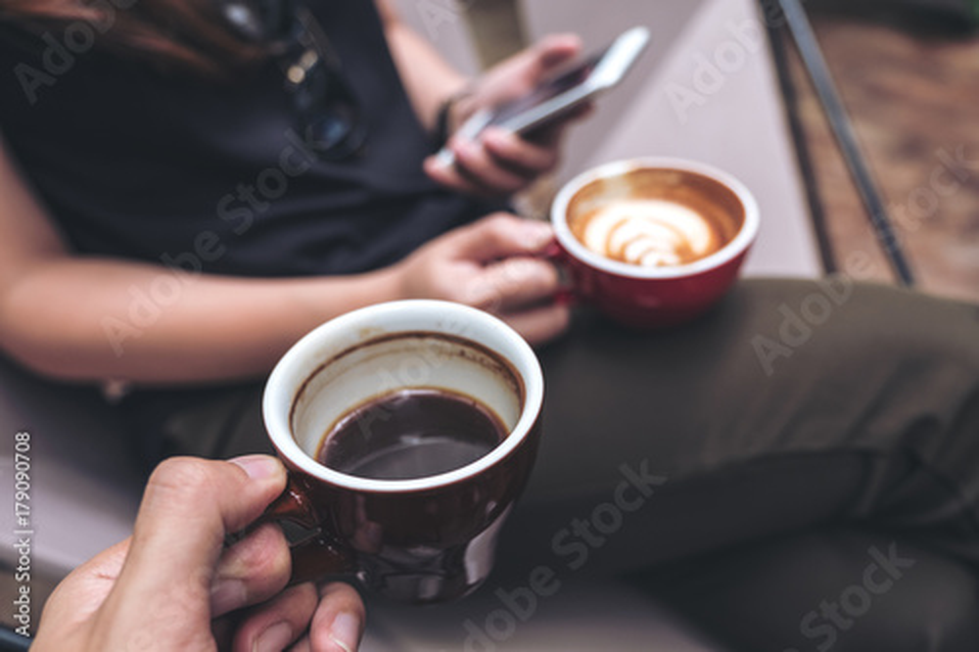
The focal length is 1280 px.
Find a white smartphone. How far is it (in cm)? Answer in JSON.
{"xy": [560, 91], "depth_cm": 66.4}
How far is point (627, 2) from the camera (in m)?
0.882
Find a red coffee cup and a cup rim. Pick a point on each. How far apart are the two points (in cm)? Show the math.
Red coffee cup: pixel (664, 280), depth ≈ 52.1 cm
Cup rim: pixel (371, 324), depth ≈ 43.7 cm
Difference across the image ≈ 11.3 cm
Depth difference = 52.1 - 43.7 = 8.4 cm
Distance = sqrt(difference across the image^2 + depth difference^2) = sqrt(11.3^2 + 8.4^2) = 14.1 cm
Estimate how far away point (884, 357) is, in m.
0.560
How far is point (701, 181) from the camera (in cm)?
58.6
